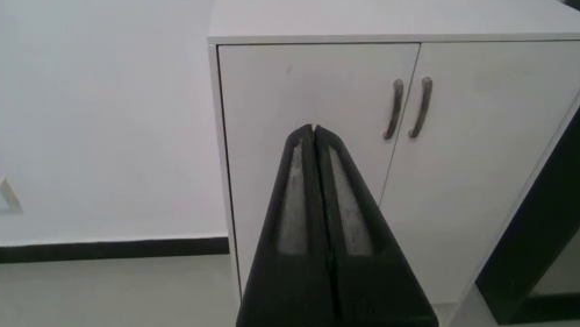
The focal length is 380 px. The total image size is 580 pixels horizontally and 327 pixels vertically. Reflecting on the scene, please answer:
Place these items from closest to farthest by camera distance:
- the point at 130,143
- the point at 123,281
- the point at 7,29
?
the point at 7,29
the point at 130,143
the point at 123,281

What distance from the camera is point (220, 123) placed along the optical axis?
0.471 m

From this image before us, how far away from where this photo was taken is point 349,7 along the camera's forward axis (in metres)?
0.497

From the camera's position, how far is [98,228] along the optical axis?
987 mm

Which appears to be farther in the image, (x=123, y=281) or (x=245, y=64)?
(x=123, y=281)

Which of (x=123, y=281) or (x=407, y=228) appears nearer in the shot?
(x=407, y=228)

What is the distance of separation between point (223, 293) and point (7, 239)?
58.4cm

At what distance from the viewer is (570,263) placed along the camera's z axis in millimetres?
805

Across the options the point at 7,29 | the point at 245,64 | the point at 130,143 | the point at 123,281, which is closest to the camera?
the point at 245,64

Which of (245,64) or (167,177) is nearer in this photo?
(245,64)

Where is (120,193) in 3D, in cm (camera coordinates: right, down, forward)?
(-41.2, 7.3, 91.6)

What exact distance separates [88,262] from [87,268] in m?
0.017

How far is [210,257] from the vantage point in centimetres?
107.8

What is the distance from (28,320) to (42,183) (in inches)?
14.32

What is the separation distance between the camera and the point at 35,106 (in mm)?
745

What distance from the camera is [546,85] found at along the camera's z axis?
508 mm

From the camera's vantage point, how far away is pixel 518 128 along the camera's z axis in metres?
0.551

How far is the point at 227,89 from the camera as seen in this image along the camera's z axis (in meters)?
0.447

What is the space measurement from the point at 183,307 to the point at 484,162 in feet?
2.584

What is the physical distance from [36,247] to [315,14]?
3.191 feet

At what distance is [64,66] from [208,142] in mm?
311

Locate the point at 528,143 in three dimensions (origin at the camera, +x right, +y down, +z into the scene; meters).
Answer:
(0.355, -0.030, 0.573)

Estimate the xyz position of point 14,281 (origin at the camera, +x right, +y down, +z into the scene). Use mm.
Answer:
(-740, 315, 1009)
